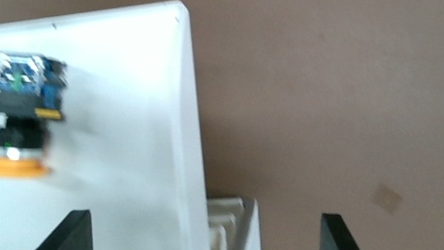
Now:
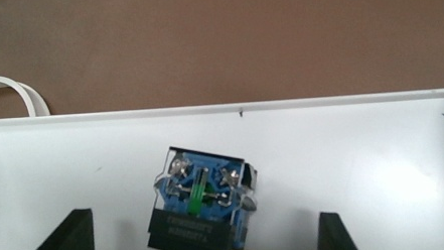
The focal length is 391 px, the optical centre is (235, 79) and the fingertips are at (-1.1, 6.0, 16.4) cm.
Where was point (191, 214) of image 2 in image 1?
[14, 91]
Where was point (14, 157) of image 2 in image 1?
out of view
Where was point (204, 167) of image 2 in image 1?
[20, 62]
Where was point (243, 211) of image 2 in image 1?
[50, 87]
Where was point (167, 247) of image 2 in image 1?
[2, 110]
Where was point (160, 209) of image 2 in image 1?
out of view
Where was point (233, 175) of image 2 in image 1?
[38, 67]
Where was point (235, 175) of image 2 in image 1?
[40, 67]
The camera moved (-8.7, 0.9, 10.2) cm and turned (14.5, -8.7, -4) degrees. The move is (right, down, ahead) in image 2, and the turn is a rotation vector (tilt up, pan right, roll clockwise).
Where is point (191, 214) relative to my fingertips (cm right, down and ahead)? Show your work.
In image 1: (14, 91)
Lens distortion: small
With the camera's turn undone = (14, 91) rotated by (-14.5, 8.7, 4) degrees = (77, 175)
Shift in x = 77 - 191 = -114 px
Pixels from centre = 77 - 235 = -158 px
Depth = (focal length * move right - pixels from centre * move ahead) / shift = (391 * (-8.7) - (-158) * 10.2) / (-114) = (-3401.7 - (-1611.6)) / (-114) = -1790.1 / (-114) = 15.7 cm
Right of the camera = (x - centre x) * depth / focal length = (191 - 235) * 15.7 / 391 = -1.8 cm
Down from the camera = (y - centre y) * depth / focal length = (214 - 79) * 15.7 / 391 = 5.4 cm
From the fingertips = (right, down, depth) - fingertips = (-1.8, 5.4, 15.7) - (-1.1, 6.0, 16.4) = (-0.7, -0.6, -0.7) cm
Would the fingertips close on that exact spot? yes
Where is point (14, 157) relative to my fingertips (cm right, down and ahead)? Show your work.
In image 1: out of view, so can't triangulate
Depth ~ 21.6 cm
Right of the camera = (x - centre x) * depth / focal length = (14 - 235) * 21.6 / 391 = -12.2 cm
Down from the camera = (y - centre y) * depth / focal length = (157 - 79) * 21.6 / 391 = 4.3 cm
From the fingertips = (right, down, depth) - fingertips = (-12.2, 4.3, 21.6) - (-1.1, 6.0, 16.4) = (-11.1, -1.7, 5.2) cm
Would the fingertips close on that exact spot? no
